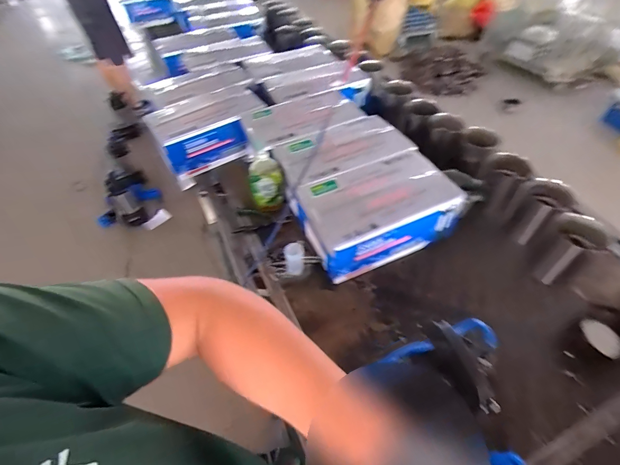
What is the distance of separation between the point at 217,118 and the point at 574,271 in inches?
48.76

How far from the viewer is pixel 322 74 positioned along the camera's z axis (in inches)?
54.13

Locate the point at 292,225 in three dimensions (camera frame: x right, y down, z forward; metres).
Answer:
(-0.056, -0.022, 1.035)

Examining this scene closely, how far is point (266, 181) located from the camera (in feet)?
3.426

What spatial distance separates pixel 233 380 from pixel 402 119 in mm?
1208

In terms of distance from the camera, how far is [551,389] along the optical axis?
724 millimetres

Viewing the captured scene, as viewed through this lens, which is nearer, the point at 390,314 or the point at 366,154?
the point at 390,314

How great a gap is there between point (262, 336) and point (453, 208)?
73.3 centimetres

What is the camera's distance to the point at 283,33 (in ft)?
6.061

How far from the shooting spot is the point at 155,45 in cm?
180.0

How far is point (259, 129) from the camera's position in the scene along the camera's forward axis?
4.108ft

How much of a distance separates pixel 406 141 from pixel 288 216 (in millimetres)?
449

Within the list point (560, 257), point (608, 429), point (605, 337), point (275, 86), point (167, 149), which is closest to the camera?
point (608, 429)

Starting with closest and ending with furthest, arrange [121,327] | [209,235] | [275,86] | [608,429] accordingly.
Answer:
[121,327] < [608,429] < [275,86] < [209,235]

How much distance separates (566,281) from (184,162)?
126.1 centimetres

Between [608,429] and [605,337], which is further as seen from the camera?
[605,337]

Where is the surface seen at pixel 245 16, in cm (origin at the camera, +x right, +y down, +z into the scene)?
(-38.6, -129.0, 196.1)

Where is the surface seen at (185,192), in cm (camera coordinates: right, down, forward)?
(-89.3, -28.8, 237.0)

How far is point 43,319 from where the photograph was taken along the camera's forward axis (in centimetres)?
24.3

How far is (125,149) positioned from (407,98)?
6.316ft

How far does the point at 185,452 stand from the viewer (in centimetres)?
28.6

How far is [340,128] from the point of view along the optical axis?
44.35 inches

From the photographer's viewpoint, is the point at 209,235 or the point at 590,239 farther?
the point at 209,235
